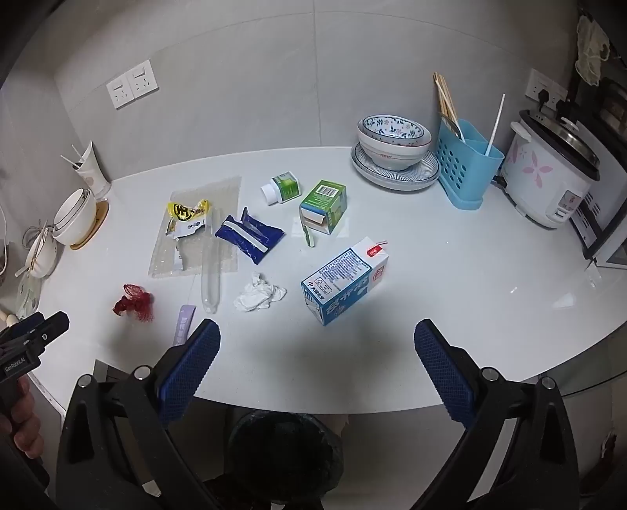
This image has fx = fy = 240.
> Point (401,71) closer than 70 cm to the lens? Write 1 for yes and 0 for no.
1
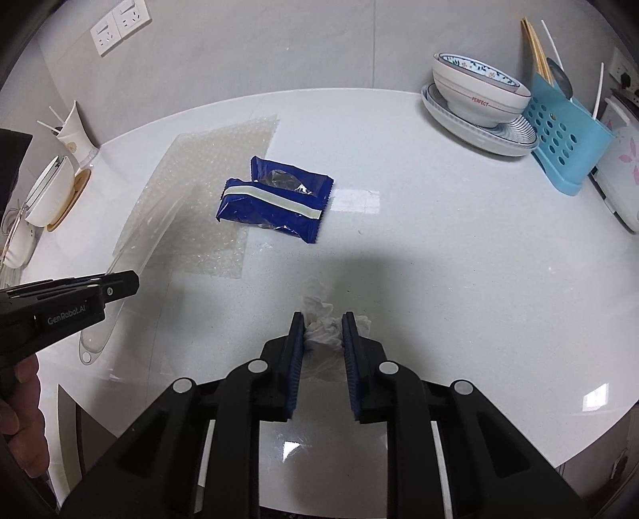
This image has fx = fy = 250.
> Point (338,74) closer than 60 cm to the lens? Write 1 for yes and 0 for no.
1
